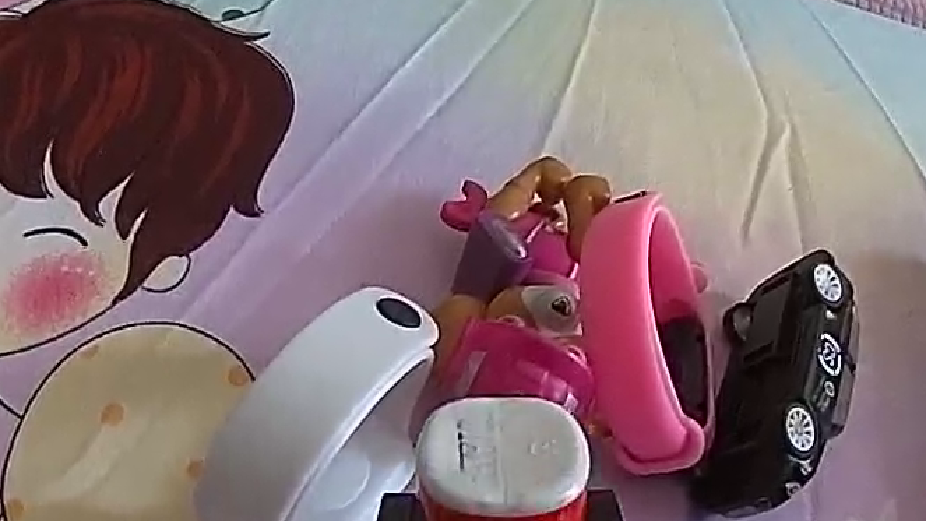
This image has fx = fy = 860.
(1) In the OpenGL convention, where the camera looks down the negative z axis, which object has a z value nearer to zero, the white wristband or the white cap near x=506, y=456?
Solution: the white cap
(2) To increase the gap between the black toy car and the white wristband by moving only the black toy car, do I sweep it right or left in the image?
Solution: right
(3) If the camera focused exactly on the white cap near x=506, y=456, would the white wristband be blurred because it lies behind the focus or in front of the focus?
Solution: behind the focus
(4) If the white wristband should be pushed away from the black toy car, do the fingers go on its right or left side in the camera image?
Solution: right
